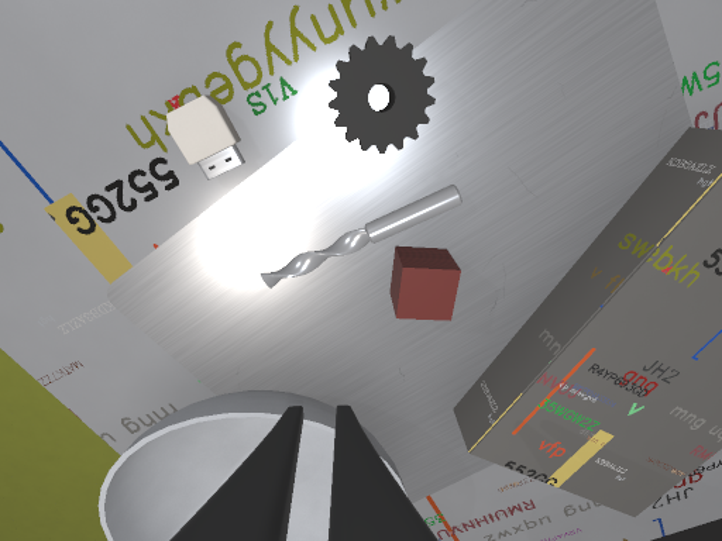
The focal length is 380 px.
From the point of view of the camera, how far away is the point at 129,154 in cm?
18.5

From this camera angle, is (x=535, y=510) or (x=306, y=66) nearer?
(x=306, y=66)

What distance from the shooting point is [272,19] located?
0.165 meters

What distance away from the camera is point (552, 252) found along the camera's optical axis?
216mm

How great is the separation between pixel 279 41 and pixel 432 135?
0.265ft

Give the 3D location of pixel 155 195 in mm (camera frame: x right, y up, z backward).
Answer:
(-104, 38, -194)

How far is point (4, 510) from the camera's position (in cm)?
156.8

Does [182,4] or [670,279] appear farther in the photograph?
[670,279]

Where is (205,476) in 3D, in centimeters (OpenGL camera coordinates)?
(-11.0, -14.5, -26.9)

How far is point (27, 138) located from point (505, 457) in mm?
306

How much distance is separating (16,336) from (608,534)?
470mm

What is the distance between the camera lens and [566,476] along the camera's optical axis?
9.55 inches

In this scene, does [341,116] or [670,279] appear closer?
[341,116]

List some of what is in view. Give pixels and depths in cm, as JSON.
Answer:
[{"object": "book", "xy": [619, 350], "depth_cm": 20.2}, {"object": "cube", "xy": [423, 283], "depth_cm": 18.8}, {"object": "gear", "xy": [402, 85], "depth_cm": 15.7}, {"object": "plug", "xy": [206, 135], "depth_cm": 17.3}, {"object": "bowl", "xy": [212, 457], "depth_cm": 26.5}]

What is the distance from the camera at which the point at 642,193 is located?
199 mm

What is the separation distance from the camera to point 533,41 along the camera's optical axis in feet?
0.565

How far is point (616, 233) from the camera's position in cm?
20.2

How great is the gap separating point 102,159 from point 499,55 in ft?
0.636
